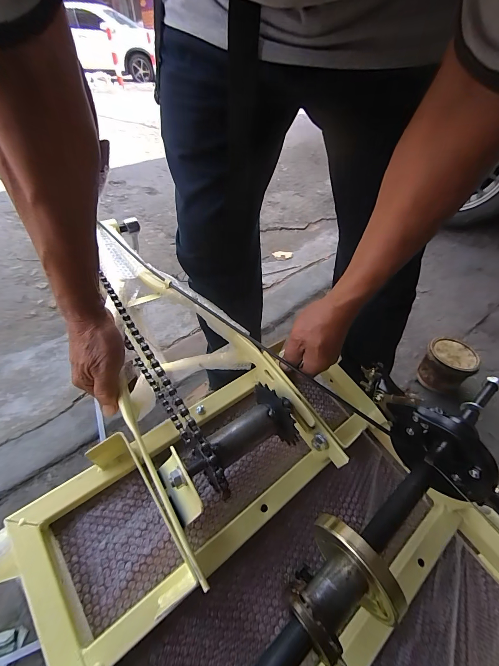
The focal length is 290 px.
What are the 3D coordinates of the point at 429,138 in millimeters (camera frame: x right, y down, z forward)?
(150, -162, 245)

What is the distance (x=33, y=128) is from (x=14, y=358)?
0.82 metres

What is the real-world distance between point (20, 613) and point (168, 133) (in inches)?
31.06

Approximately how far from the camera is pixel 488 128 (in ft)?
0.69

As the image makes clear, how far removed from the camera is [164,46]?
0.35 meters

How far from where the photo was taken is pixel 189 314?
96.1 cm

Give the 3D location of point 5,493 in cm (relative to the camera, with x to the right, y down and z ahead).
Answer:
(-47.3, 31.1, 56.9)

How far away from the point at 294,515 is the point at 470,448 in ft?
0.71

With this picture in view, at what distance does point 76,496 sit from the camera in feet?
1.06

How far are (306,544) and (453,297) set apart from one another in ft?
3.80

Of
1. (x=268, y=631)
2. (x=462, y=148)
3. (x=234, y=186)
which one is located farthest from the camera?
(x=234, y=186)

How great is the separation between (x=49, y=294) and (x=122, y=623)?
3.594 ft

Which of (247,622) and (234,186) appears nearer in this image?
(247,622)

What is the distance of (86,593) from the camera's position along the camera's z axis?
11.74 inches

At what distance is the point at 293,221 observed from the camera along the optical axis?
1.52 m

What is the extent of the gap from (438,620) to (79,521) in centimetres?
40.5

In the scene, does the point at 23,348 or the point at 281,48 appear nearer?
the point at 281,48

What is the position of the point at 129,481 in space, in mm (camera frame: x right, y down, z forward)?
(-145, 180, 355)

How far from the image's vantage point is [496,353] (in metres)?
0.94

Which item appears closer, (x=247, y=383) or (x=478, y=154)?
(x=478, y=154)

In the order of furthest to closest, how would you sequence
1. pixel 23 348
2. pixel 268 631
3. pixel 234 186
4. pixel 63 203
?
pixel 23 348 → pixel 234 186 → pixel 268 631 → pixel 63 203

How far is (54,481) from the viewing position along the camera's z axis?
59.7 cm

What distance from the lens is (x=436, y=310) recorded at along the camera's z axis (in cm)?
110.4
